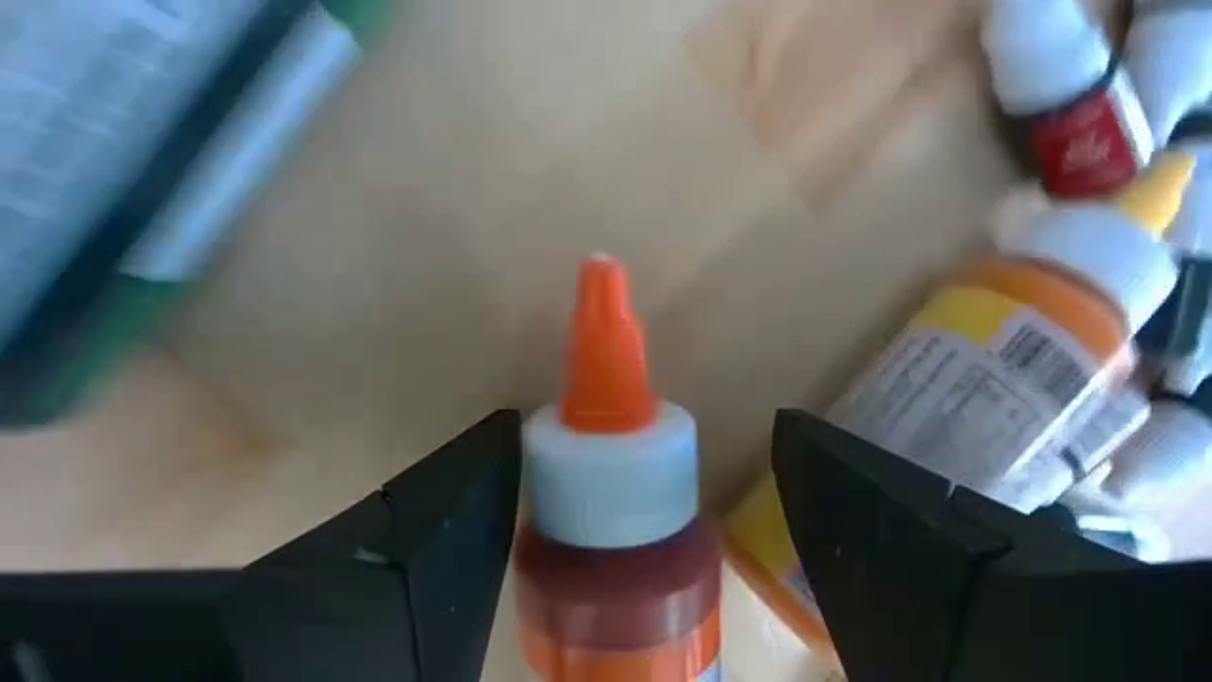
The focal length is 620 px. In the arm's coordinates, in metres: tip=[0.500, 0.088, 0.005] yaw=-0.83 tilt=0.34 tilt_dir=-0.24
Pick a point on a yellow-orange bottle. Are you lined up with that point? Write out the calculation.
Yellow-orange bottle: at (1004, 379)
Spot straight below the gripper: (663, 445)
Gap right in the picture ≈ 0.055 m
Gap up in the picture ≈ 0.012 m
Picture right, in the arm's axes = (cos(yaw), sin(yaw)) = (cos(-0.83), sin(-0.83)) = (0.675, -0.738)
Picture up, in the arm's axes = (-sin(yaw), cos(yaw)) = (0.738, 0.675)
Move = gap right * picture right + gap up * picture up = 0.055 * (0.675, -0.738) + 0.012 * (0.738, 0.675) = (0.046, -0.032) m
Goal = tip + move = (0.500, 0.088) + (0.046, -0.032) = (0.546, 0.056) m
Distance to move = sqrt(0.046^2 + (-0.032)^2) = 0.056 m
Lined up (within 0.02 m)? 0.056 >= 0.02, so no
